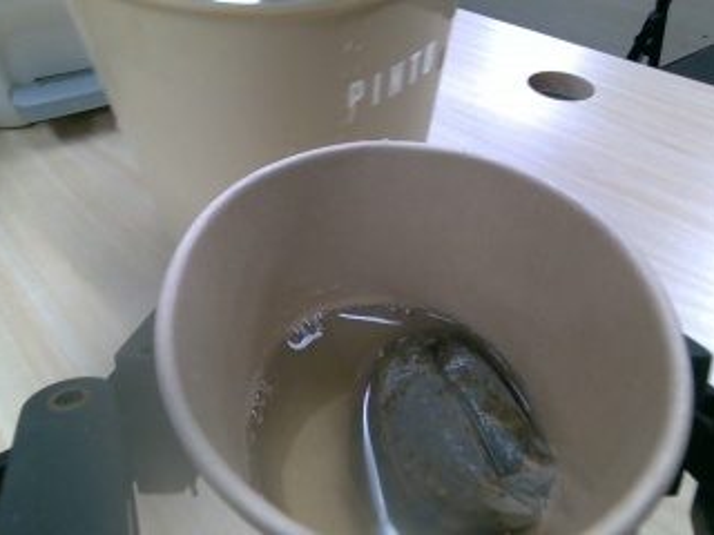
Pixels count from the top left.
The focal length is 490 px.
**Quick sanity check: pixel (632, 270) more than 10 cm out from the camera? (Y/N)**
N

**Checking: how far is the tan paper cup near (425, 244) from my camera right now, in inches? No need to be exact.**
5 in

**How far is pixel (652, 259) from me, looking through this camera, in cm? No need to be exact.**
25 cm

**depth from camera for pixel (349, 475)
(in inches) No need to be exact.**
5 in

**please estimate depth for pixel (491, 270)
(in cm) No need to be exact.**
12 cm

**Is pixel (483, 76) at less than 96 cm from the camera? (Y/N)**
Y

